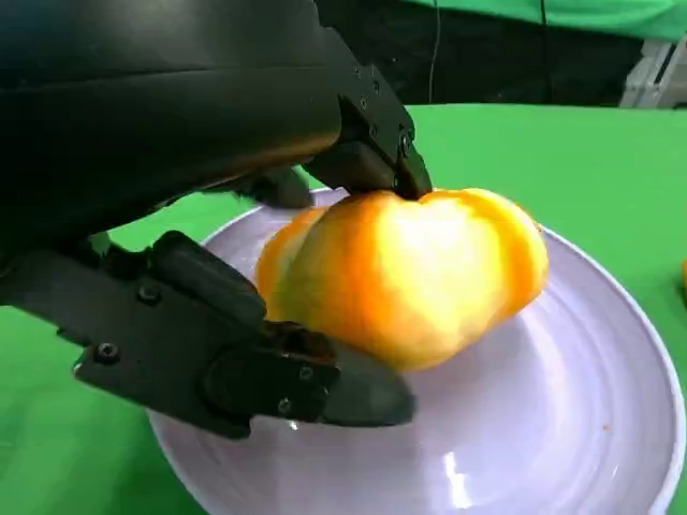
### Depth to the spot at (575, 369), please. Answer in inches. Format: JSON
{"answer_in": 6.8}

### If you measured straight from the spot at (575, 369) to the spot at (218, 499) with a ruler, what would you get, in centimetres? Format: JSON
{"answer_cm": 14.4}

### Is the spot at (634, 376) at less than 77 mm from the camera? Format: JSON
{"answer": false}

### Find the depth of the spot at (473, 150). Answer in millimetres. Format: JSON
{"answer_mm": 366}

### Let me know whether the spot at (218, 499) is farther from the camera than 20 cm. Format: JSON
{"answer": false}

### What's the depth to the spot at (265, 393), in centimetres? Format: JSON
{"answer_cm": 8.5}

